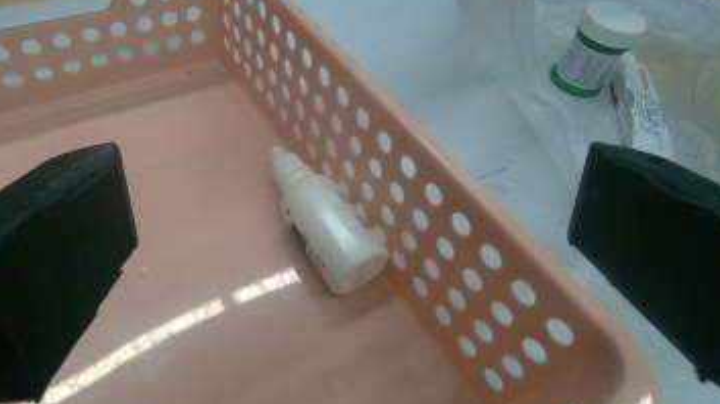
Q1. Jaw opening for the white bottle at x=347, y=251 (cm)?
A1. 2.5 centimetres

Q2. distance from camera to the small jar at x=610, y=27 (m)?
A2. 0.288 metres

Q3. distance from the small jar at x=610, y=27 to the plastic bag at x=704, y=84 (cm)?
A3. 12.1 centimetres

